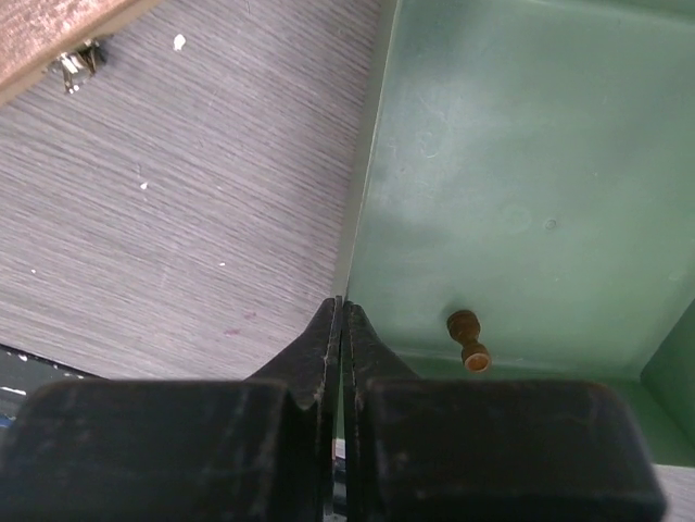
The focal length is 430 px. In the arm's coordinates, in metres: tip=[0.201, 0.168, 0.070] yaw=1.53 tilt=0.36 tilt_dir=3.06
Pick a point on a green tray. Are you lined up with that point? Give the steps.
Green tray: pixel (522, 193)
Where the gripper would land: (341, 249)
Offset right in the image ~ 0.081 m
Offset up in the image ~ 0.022 m
Image right, in the arm's axes = (cos(yaw), sin(yaw)) = (cos(1.53), sin(1.53)) = (0.041, 0.999)
Image up, in the arm's axes = (-sin(yaw), cos(yaw)) = (-0.999, 0.041)
Move = offset right * image right + offset up * image up = 0.081 * (0.041, 0.999) + 0.022 * (-0.999, 0.041) = (-0.019, 0.082) m
Target = tip + move = (0.201, 0.168) + (-0.019, 0.082) = (0.182, 0.250) m
Distance to move = sqrt((-0.019)**2 + 0.082**2) = 0.084 m
Lined up (within 0.02 m)? 0.084 >= 0.02, so no
